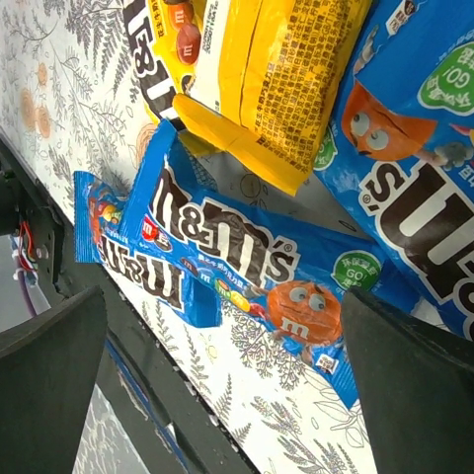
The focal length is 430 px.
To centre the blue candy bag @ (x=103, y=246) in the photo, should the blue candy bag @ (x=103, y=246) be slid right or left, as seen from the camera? right
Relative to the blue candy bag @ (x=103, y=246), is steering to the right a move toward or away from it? away from
